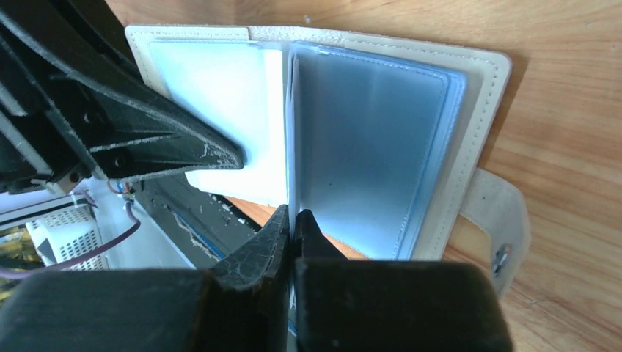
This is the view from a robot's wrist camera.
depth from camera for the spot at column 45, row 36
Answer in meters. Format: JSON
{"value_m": 0.130}

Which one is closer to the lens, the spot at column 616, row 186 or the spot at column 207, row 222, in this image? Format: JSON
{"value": "spot at column 616, row 186"}

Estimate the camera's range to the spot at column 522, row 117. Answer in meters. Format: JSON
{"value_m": 0.104}

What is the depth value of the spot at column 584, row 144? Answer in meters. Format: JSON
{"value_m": 0.095}

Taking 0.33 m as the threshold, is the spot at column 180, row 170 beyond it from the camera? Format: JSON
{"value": false}

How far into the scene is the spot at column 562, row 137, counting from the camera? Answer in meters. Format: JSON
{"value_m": 0.098}

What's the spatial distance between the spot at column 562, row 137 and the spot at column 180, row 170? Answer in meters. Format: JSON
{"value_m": 0.173}

